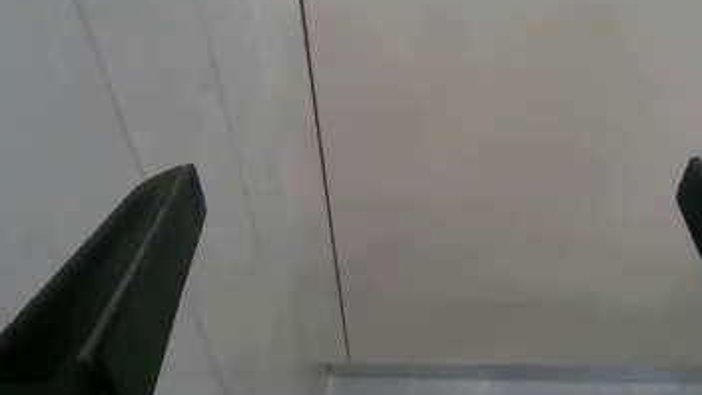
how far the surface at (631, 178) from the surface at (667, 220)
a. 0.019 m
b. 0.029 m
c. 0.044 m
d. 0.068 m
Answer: d
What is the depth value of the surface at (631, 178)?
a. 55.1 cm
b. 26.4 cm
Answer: a
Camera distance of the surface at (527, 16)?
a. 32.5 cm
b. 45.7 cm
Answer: b
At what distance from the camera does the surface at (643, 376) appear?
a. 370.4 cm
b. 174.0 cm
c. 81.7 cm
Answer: c
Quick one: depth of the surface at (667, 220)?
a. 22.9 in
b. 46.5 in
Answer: a
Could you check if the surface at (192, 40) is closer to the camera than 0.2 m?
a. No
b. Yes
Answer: a
